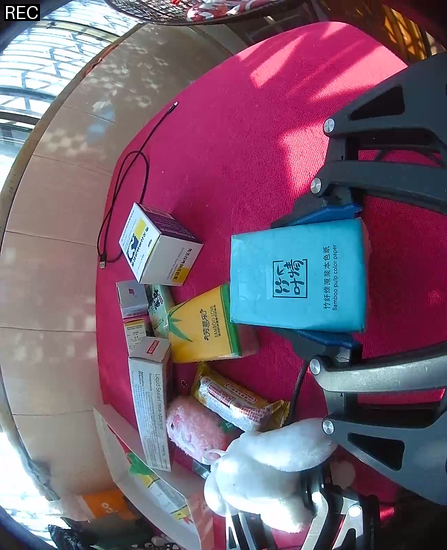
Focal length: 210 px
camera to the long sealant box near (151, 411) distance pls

15.1 centimeters

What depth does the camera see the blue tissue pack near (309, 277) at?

8.9 centimeters

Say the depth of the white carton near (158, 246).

16.7 centimeters

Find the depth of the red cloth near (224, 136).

19.6 centimeters

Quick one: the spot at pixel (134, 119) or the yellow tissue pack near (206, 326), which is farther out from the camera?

the spot at pixel (134, 119)

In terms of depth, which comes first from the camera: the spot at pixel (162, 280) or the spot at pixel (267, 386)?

the spot at pixel (267, 386)

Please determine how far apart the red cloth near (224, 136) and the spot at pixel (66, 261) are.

40.3 centimeters

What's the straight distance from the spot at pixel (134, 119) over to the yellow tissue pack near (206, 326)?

71.1 centimeters

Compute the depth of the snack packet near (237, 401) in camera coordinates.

13.3 centimeters

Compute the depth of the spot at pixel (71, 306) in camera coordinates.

37.0 centimeters

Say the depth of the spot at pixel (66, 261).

36.8 centimeters

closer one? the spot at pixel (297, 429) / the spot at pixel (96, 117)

the spot at pixel (297, 429)

